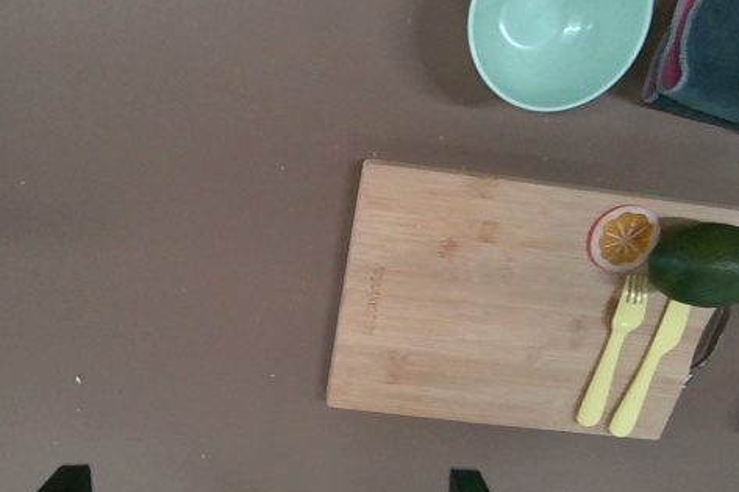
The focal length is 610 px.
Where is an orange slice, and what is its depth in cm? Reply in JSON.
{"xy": [622, 238], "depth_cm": 49.4}
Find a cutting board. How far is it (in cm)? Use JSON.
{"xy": [477, 306], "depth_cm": 52.8}
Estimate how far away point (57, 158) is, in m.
0.496
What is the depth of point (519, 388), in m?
0.562
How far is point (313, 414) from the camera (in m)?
0.596
